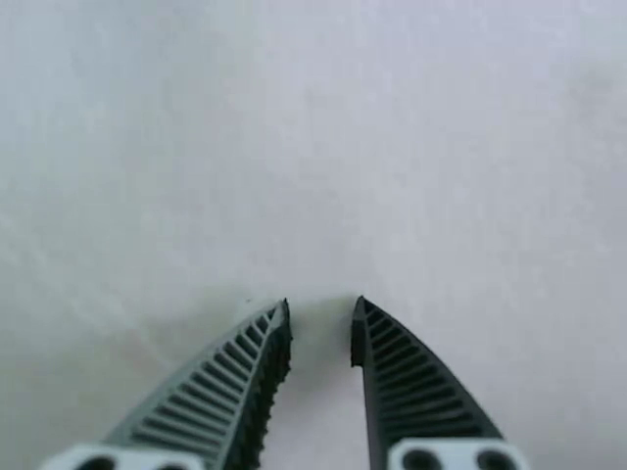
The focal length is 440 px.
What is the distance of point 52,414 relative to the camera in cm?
14.0

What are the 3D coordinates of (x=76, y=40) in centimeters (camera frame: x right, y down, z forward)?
(-7.2, -6.2, 13.4)

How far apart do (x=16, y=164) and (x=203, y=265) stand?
0.212ft

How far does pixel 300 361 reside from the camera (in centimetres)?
14.5

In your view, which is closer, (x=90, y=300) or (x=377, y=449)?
(x=377, y=449)

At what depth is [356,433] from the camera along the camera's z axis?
0.148 m

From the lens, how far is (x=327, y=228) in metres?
0.141

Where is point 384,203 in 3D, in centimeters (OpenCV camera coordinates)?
(2.2, -1.4, 14.2)

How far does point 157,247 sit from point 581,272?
13.8cm

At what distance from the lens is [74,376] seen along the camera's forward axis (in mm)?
140

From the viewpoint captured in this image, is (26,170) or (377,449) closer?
(377,449)

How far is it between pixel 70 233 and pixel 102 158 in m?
0.025

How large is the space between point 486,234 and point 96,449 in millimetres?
122

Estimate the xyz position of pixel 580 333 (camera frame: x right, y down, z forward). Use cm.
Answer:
(8.8, 2.9, 14.8)

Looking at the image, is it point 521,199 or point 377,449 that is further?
point 521,199

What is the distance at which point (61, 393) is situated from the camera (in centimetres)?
14.0

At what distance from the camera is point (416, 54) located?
139 mm

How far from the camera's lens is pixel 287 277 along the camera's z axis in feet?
0.465

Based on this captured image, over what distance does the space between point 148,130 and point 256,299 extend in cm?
6.2

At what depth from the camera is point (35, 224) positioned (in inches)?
5.39

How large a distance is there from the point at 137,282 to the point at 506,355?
122 mm
